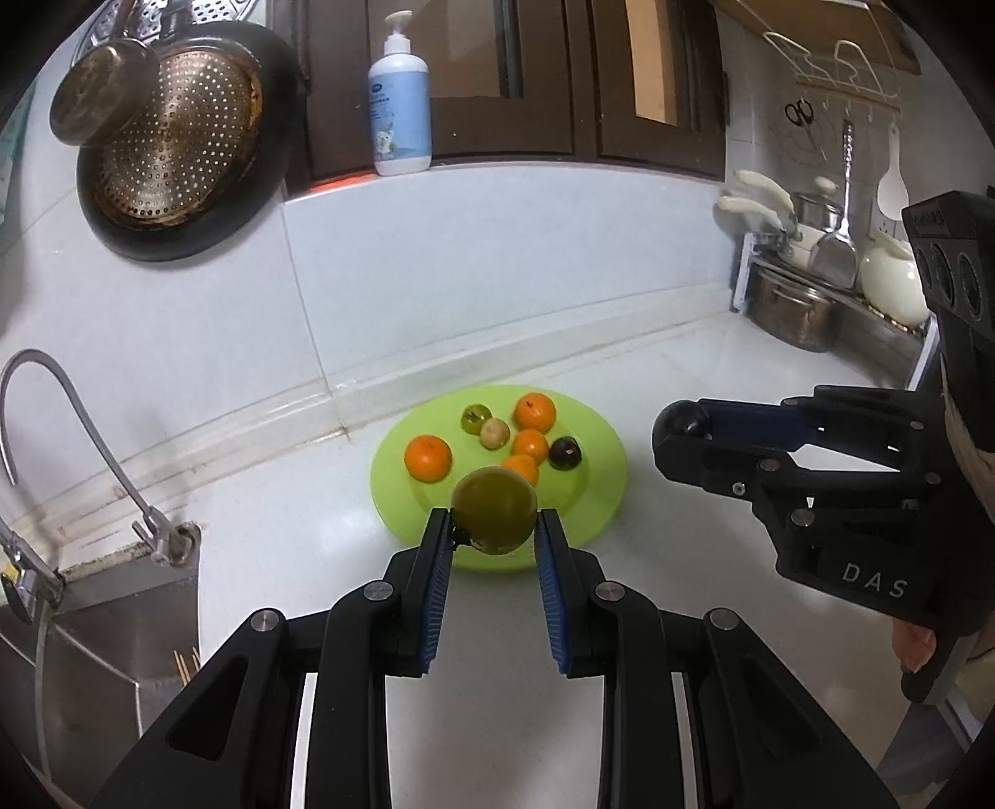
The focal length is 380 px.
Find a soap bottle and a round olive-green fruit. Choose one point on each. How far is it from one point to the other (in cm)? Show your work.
Soap bottle: at (402, 105), depth ≈ 25.5 cm
Round olive-green fruit: at (495, 511), depth ≈ 11.2 cm
Gap in the image plane ≈ 32.9 cm
Depth gap = 25.5 − 11.2 = 14.3 cm
Straight-line distance = √(gap in the image plane² + depth gap²) = √(32.9² + 14.3²) = 35.9 cm
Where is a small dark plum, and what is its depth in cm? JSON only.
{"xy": [564, 453], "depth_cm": 31.4}
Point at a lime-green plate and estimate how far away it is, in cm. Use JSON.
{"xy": [597, 497], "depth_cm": 28.7}
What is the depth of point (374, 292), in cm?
34.7
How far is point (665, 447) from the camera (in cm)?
13.2
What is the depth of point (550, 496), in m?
0.30
